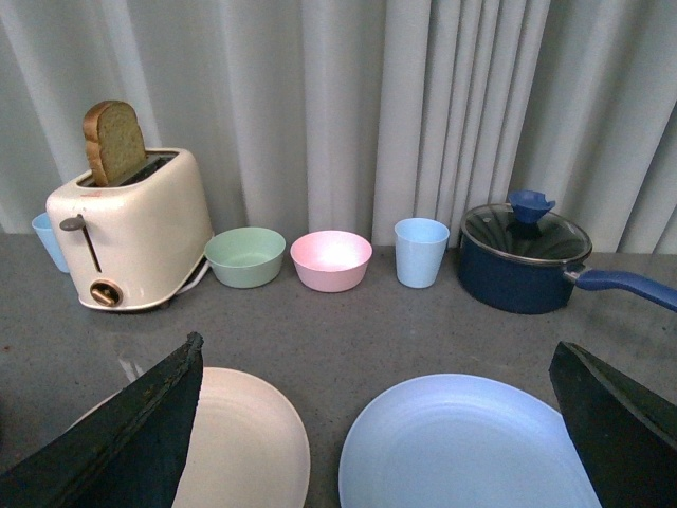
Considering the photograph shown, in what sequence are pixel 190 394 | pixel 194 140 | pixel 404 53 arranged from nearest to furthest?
pixel 190 394, pixel 404 53, pixel 194 140

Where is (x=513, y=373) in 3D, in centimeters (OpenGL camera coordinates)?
(19.6, -12.8, -46.9)

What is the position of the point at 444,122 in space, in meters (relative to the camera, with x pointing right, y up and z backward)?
(0.149, 0.193, -0.592)

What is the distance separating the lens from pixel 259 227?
2.330 ft

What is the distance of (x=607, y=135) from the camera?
635 mm

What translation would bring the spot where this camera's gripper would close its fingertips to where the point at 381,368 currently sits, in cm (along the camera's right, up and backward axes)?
(4.0, -10.1, -37.3)

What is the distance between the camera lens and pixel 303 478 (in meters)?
0.33

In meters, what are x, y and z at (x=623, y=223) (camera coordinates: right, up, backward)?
(0.466, 0.058, -0.683)

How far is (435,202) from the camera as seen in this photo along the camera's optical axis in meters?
0.67

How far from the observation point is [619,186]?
64.7 centimetres

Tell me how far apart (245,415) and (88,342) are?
246 millimetres

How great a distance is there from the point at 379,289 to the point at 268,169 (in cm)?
25.6

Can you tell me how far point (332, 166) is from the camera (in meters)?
0.64

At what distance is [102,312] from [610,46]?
0.76m

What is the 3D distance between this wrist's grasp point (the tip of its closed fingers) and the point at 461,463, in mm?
326

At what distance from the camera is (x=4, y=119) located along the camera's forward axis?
2.146 ft

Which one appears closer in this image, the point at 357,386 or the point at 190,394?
the point at 190,394

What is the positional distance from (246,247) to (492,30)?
45.9cm

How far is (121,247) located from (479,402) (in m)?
0.43

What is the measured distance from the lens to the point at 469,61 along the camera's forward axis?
0.55 metres

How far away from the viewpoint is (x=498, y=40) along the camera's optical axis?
0.54 metres

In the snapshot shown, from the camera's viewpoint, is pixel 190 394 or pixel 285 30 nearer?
pixel 190 394

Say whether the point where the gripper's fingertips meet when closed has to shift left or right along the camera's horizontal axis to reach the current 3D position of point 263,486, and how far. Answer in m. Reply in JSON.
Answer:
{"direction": "left", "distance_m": 0.069}

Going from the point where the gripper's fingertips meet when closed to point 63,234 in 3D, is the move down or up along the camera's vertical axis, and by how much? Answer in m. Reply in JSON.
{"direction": "up", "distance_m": 0.051}

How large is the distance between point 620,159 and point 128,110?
705 mm

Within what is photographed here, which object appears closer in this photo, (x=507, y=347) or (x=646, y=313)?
(x=507, y=347)

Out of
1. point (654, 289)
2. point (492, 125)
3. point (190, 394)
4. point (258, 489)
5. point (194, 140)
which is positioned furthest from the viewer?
point (194, 140)
